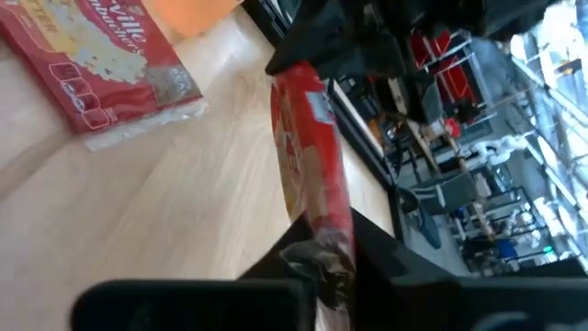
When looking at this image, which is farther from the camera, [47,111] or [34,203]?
[47,111]

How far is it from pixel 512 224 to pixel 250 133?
426.1 cm

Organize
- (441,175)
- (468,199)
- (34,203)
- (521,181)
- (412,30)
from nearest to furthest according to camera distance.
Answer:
(34,203)
(412,30)
(468,199)
(441,175)
(521,181)

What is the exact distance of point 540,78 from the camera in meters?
3.83

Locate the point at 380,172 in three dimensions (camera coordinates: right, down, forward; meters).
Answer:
(0.176, 0.010, 0.622)

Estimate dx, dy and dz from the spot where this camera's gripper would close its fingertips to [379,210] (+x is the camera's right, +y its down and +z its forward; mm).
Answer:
(147, 62, 453)

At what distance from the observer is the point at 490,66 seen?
4.14m

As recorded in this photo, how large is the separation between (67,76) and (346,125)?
449mm

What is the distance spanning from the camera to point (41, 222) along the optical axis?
0.14 m

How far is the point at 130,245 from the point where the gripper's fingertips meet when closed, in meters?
0.12

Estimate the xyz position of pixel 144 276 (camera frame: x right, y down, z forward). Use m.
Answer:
(-0.086, 0.062, 0.168)

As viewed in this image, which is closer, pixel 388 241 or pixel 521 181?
pixel 388 241

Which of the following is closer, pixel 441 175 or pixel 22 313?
pixel 22 313

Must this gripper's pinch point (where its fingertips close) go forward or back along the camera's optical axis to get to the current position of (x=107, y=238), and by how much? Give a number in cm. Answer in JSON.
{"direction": "forward", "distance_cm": 5.1}

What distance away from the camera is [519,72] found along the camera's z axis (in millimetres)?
3981

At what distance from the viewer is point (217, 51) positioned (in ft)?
1.08

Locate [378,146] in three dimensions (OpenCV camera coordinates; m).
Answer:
(0.196, -0.050, 0.715)

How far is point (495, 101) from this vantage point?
13.360 feet

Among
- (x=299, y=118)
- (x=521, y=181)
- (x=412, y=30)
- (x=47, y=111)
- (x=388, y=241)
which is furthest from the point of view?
(x=521, y=181)

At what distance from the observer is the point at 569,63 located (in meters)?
3.58

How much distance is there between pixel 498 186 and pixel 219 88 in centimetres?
415.0

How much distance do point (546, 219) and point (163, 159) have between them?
4.64 m

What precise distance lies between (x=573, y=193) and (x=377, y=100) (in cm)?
463.4

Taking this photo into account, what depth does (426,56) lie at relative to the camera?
3.54 meters

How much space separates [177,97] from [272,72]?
0.09 meters

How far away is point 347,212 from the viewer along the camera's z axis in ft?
0.28

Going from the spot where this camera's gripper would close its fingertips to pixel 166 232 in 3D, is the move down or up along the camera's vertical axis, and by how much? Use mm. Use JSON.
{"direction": "down", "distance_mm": 23}
